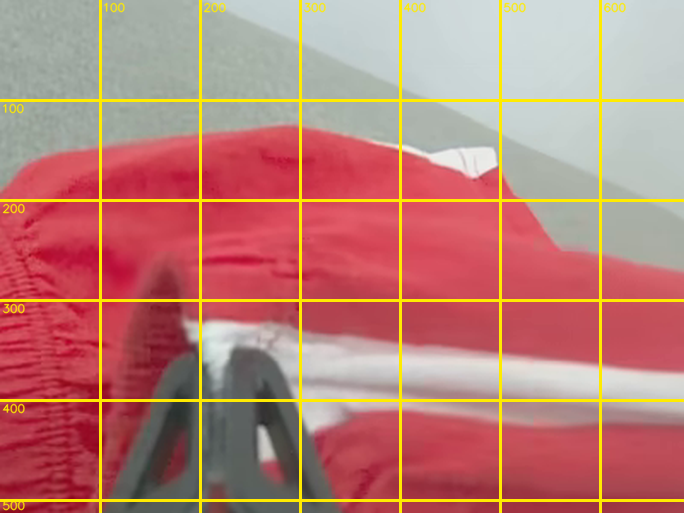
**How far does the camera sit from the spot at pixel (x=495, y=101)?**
29.9 inches or so.

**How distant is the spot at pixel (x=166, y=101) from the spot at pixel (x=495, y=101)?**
Somewhere around 19.3 inches.

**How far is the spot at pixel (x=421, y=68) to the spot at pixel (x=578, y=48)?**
Close to 5.4 inches.

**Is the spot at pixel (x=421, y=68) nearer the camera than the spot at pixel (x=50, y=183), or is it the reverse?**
the spot at pixel (x=50, y=183)

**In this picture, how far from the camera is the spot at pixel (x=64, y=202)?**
I'd estimate 7.8 inches.

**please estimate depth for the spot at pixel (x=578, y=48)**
About 29.4 inches.

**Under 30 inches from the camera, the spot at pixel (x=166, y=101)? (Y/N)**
Y.

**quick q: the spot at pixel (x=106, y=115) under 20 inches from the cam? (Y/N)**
Y.

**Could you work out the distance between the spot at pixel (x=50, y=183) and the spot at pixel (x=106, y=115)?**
Straight line: 3.5 inches.

